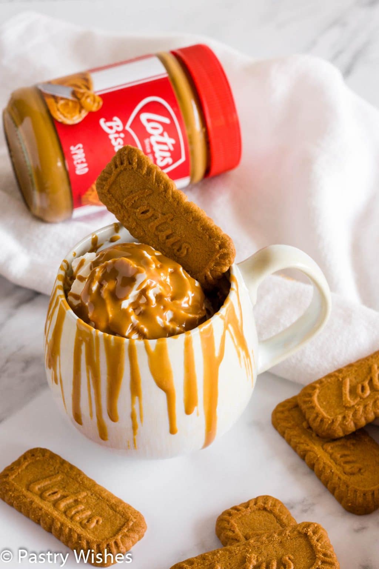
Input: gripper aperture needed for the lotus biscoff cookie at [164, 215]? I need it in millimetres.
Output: 26 mm, roughly.
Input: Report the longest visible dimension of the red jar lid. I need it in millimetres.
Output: 68 mm or so.
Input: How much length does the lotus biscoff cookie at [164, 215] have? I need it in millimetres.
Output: It's about 65 mm long.
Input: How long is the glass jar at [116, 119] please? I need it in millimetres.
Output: close to 118 mm
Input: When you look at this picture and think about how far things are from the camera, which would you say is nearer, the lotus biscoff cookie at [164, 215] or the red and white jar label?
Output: The lotus biscoff cookie is closer to the camera.
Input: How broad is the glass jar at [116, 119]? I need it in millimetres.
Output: It's about 72 mm across.
